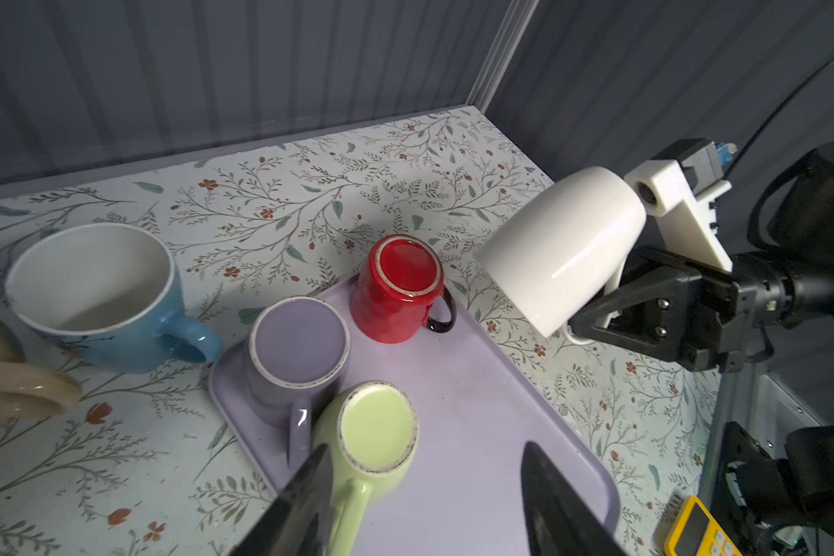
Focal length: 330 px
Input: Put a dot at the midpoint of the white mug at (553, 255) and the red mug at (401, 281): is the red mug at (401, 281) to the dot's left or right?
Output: Left.
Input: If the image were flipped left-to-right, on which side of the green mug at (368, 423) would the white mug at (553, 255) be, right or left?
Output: Left.
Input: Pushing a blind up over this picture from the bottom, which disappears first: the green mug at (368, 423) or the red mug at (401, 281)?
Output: The green mug.
